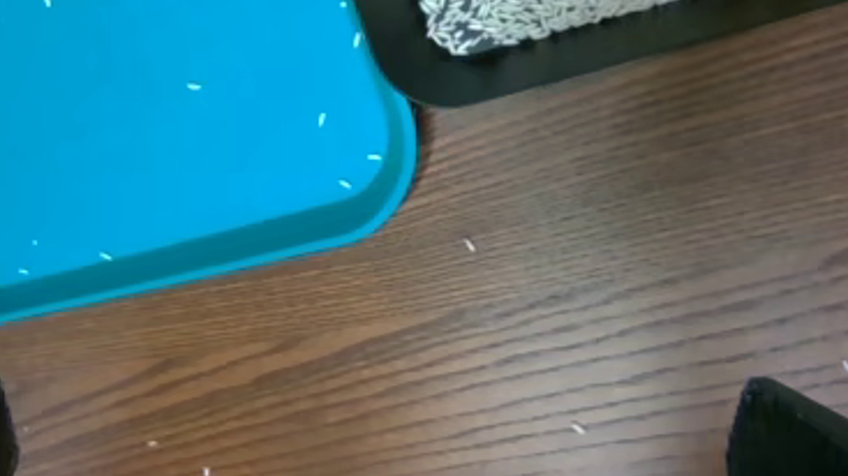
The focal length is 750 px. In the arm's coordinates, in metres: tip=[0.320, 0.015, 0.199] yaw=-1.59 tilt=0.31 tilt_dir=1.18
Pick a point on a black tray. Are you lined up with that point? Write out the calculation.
Black tray: pixel (514, 79)
Spot straight below the gripper: (522, 82)
Error right in the image ≈ -0.004 m
Error up in the image ≈ 0.000 m
Image right, in the arm's axes = (cos(yaw), sin(yaw)) = (cos(-1.59), sin(-1.59)) = (-0.019, -1.000)
Image up, in the arm's axes = (-sin(yaw), cos(yaw)) = (1.000, -0.019)
Move = error right * image right + error up * image up = -0.004 * (-0.019, -1.000) + 0.000 * (1.000, -0.019) = (0.000, 0.004) m
New position = tip + move = (0.320, 0.015) + (0.000, 0.004) = (0.320, 0.019) m
Length of the move = sqrt(0.000^2 + 0.004^2) = 0.004 m
Lined up (within 0.02 m)? 0.004 < 0.02, so yes
